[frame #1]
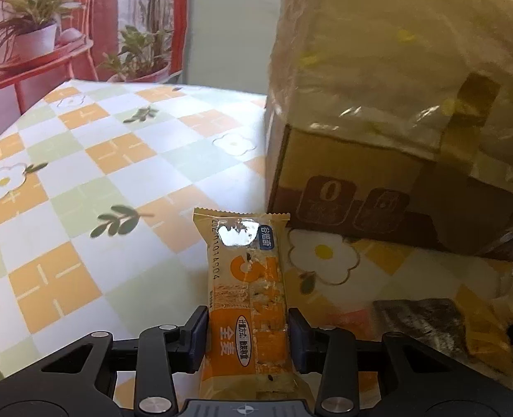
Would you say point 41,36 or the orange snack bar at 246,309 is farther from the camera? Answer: point 41,36
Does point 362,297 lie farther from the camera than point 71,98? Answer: no
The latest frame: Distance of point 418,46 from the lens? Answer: about 5.1 inches
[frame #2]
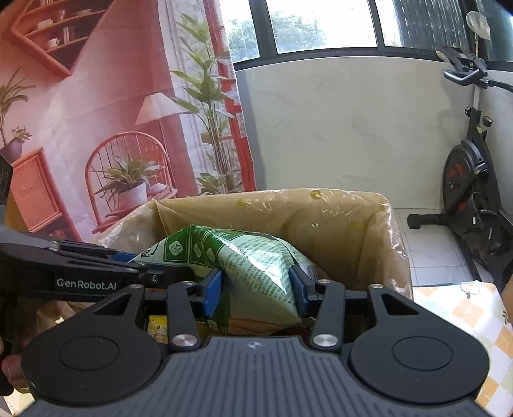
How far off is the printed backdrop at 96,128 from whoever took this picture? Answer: about 30.7 inches
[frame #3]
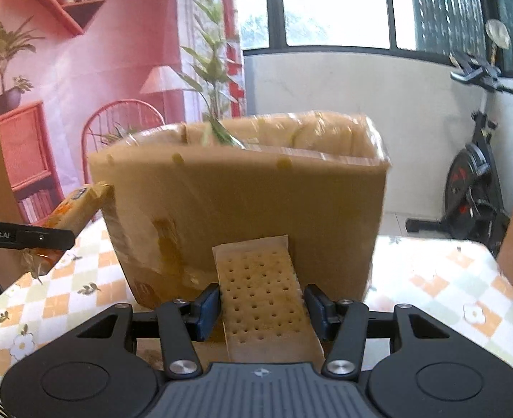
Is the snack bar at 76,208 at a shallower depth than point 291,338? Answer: no
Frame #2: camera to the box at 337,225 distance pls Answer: about 8.5 inches
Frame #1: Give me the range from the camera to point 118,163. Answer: about 10.3 inches
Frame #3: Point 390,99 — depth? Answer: about 51.7 inches
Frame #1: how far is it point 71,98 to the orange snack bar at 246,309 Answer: about 15.4 inches
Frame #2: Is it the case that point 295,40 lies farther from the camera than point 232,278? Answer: yes
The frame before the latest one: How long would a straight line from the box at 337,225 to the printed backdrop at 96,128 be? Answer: about 38.5 inches
